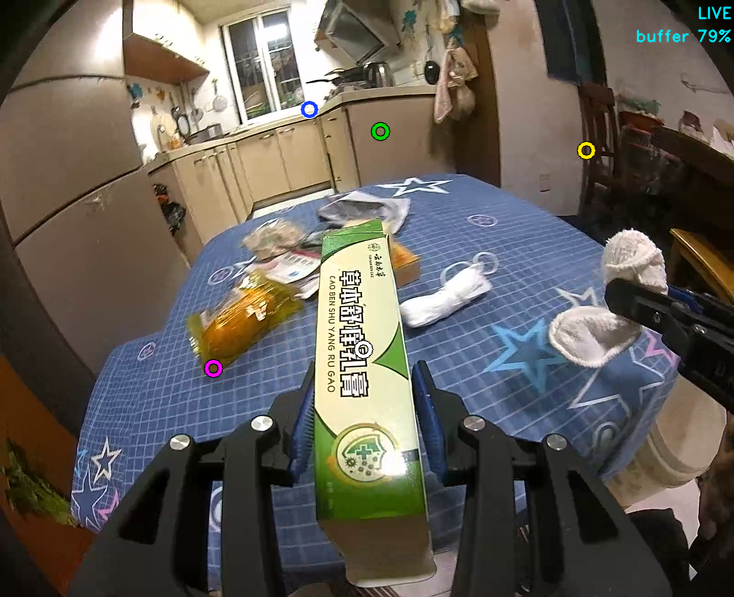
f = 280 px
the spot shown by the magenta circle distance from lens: 22.1 centimeters.
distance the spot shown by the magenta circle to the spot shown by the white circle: 18.4 centimeters.
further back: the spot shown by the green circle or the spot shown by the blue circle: The spot shown by the blue circle.
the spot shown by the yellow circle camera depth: 102.8 centimeters.
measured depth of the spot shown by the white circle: 10.7 centimeters.
